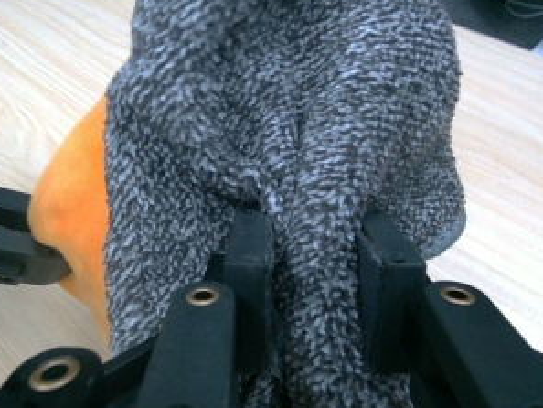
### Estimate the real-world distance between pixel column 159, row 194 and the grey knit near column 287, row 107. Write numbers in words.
Thirty-six millimetres

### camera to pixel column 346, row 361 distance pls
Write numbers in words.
Eighty millimetres

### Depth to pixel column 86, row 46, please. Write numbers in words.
Three hundred sixty-three millimetres

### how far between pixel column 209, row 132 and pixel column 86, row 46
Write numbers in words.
Three hundred forty-one millimetres

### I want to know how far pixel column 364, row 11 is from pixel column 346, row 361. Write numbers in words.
Seventy-seven millimetres

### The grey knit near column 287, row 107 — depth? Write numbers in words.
Ninety-four millimetres

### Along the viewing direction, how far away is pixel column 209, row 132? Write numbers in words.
Eighty-eight millimetres

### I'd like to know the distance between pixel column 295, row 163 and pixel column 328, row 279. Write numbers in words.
Twenty-seven millimetres

